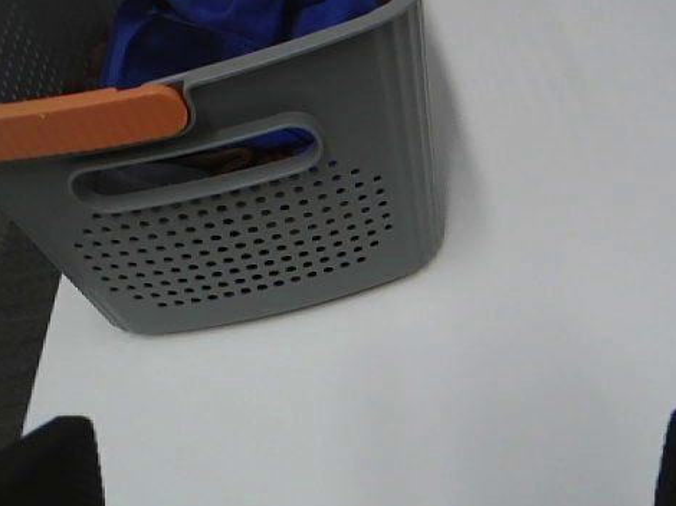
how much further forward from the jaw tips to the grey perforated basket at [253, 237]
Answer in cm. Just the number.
27.0

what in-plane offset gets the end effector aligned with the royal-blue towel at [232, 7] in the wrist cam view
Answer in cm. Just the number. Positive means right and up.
-9.7, +7.2

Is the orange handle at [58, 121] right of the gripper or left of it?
left

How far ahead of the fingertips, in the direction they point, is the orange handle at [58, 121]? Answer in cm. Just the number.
20.5

